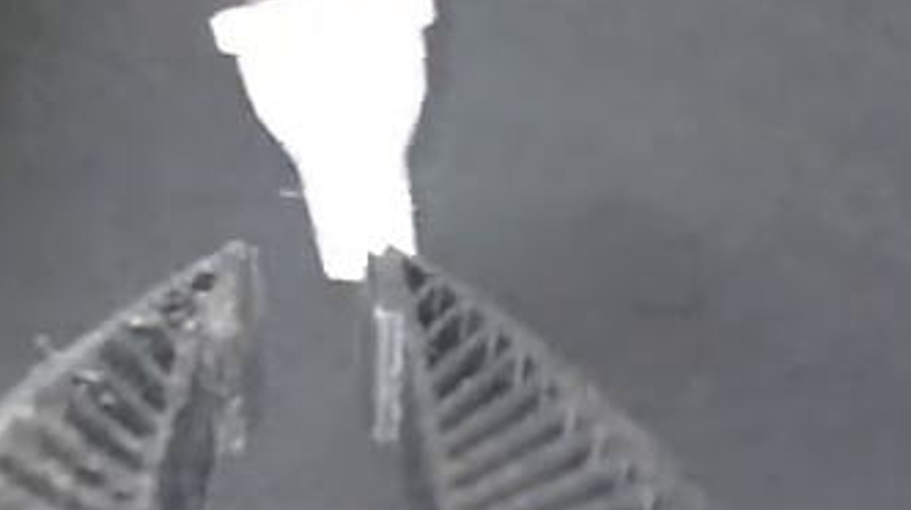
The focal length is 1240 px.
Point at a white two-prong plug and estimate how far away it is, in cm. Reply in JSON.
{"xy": [333, 61], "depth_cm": 15.9}
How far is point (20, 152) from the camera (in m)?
0.166
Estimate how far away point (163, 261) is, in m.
0.169
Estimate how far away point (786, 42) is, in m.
0.171
